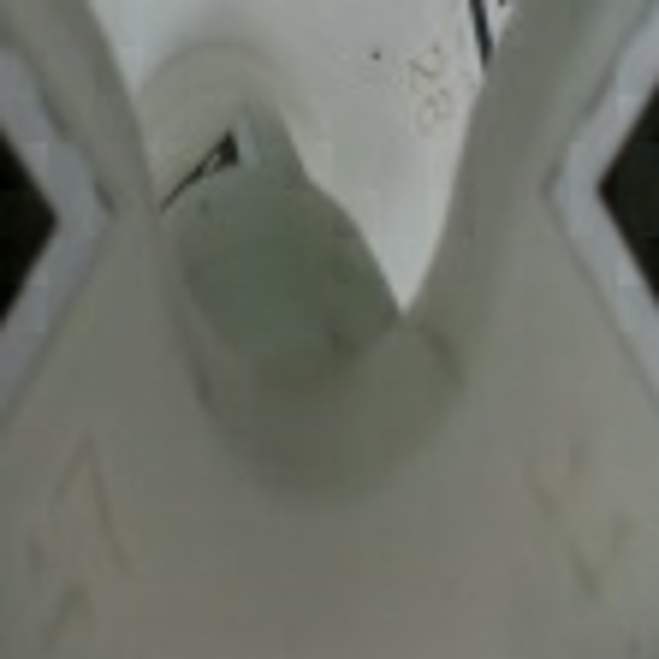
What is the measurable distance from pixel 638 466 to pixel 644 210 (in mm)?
11

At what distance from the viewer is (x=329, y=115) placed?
0.564ft

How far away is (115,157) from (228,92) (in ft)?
0.345

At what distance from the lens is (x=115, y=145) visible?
0.060 m

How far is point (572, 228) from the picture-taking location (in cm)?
6.5

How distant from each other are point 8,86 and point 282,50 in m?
0.114

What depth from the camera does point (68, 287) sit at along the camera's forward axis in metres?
0.060

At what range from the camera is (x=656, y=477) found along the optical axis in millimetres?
71

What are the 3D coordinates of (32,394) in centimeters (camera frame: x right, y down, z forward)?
(-2.0, 0.2, 6.1)

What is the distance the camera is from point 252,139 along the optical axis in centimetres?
16.1

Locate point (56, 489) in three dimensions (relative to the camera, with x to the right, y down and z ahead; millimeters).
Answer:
(-19, 6, 63)

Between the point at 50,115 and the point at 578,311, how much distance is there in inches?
1.44

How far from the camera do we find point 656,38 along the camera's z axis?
6.3 cm

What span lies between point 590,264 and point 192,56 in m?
0.109

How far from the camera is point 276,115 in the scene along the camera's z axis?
0.169 metres

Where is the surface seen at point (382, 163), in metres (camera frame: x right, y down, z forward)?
(0.010, -0.017, 0.175)

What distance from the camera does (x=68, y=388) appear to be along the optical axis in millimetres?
62
